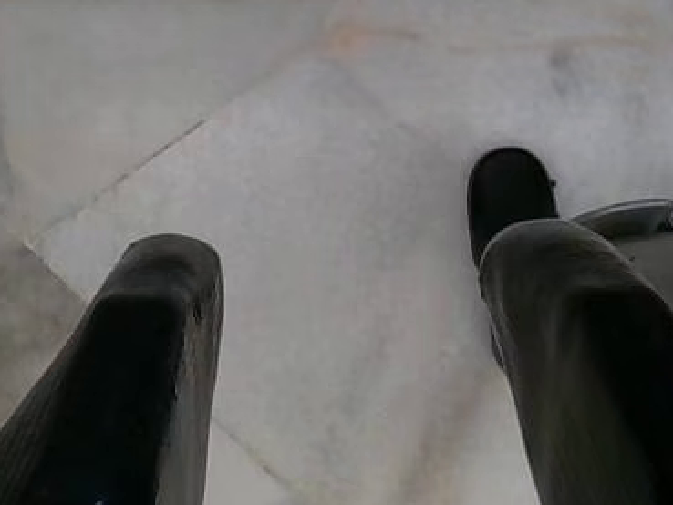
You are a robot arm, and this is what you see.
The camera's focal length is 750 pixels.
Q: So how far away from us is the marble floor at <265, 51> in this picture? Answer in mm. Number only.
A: 637
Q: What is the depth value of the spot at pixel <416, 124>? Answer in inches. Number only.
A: 24.9
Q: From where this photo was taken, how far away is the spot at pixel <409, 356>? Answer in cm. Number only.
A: 66.0
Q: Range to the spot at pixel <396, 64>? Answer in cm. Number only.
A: 62.6
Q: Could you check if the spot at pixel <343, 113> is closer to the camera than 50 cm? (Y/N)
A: N
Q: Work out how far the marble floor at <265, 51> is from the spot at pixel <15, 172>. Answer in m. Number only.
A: 0.264
